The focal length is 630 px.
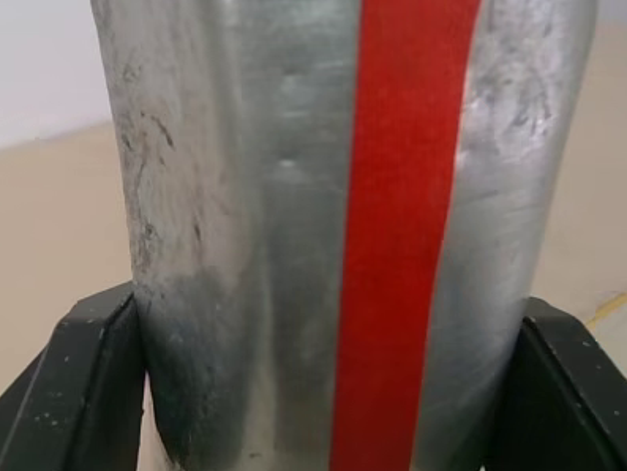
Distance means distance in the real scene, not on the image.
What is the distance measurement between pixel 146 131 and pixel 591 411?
55 millimetres

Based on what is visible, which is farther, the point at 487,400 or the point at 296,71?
the point at 487,400

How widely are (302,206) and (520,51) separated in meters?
0.025

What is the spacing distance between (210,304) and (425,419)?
0.091 feet

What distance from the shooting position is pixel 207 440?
75 millimetres

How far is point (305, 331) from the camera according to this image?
2.48 inches

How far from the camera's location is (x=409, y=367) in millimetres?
67

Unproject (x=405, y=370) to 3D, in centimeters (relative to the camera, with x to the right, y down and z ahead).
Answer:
(1.0, 1.4, 6.7)

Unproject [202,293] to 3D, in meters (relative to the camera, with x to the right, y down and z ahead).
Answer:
(-0.012, 0.006, 0.066)

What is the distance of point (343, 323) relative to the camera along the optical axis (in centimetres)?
6.3

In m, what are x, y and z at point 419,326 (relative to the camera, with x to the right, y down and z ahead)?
(0.011, 0.009, 0.065)

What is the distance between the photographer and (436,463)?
3.02 inches

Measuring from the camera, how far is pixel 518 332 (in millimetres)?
78

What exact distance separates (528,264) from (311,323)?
25 millimetres

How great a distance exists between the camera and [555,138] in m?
0.065

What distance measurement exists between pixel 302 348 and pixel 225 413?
0.015 m

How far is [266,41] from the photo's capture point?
0.183ft

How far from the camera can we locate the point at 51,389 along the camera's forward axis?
65 millimetres

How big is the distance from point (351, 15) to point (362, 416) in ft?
0.134
